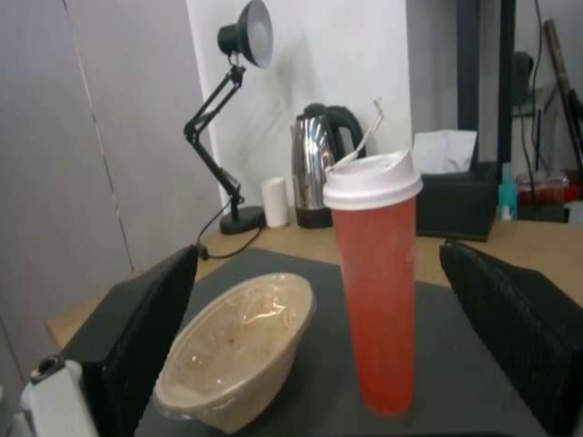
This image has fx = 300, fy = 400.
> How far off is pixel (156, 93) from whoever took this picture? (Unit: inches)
Roughly 45.5 in.
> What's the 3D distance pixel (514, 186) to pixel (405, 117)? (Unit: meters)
That's roughly 0.408 m.
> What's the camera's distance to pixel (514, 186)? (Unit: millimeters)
Its depth is about 847 mm.
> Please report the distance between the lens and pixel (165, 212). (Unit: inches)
Approximately 48.2 in.
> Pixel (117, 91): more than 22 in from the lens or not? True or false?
True.
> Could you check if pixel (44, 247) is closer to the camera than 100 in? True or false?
True.
